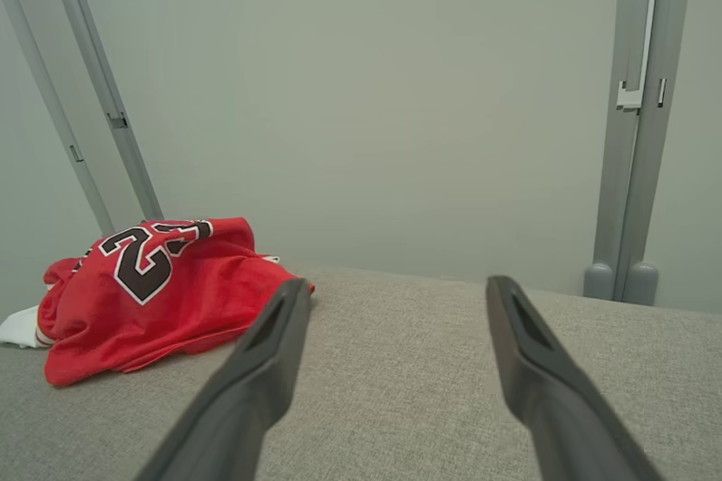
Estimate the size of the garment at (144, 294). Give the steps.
Real span ≈ 20.4 cm
Edges: (37, 324), (271, 259)
Span in the image = √((271 − 37)² + (324 − 259)²) = 243 px
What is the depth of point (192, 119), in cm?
78.8
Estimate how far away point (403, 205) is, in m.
0.694
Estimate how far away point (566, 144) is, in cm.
55.6
